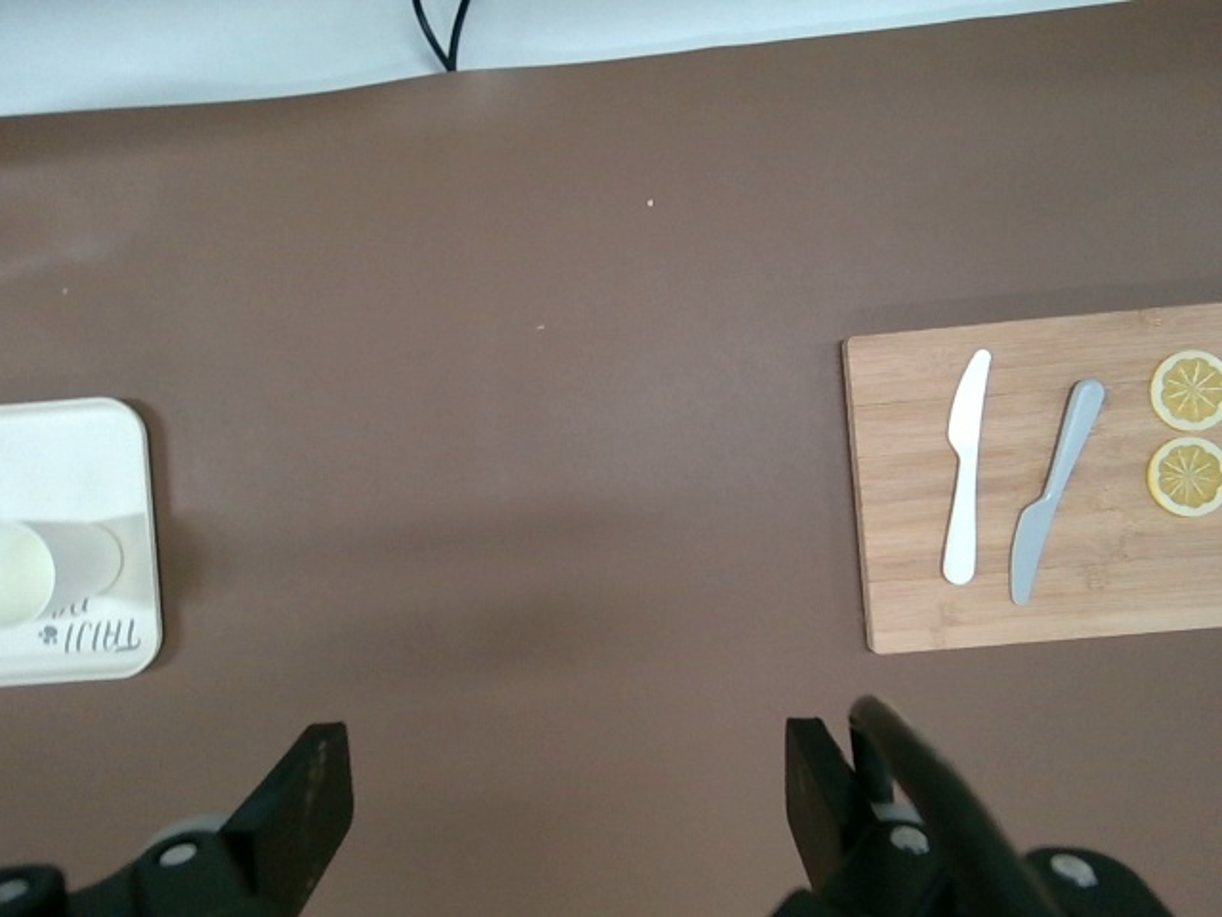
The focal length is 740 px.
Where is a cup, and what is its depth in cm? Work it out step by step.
Pixel: (23, 572)
Edge pixels: (61, 524), (61, 608)
Size in the image = 608 - 524 = 84 px
True size ≈ 6.1 cm
Distance = focal length × true size / size in the image = 740 × 6.1 / 84 = 53.7 cm
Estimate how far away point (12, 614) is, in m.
0.496
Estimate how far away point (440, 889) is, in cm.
57.7
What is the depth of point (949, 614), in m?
0.546
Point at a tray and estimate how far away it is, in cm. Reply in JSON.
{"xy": [79, 451], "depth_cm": 58.3}
